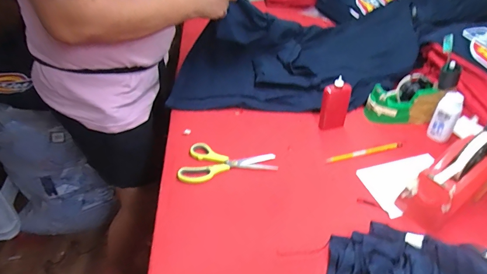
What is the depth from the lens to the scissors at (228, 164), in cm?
66.9
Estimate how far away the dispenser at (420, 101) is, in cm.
76.1
